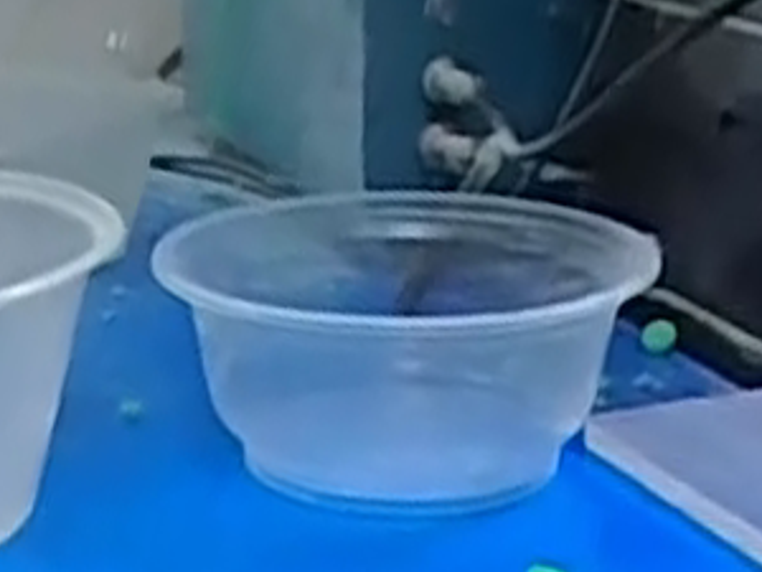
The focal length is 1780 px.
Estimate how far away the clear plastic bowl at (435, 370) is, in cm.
51.7
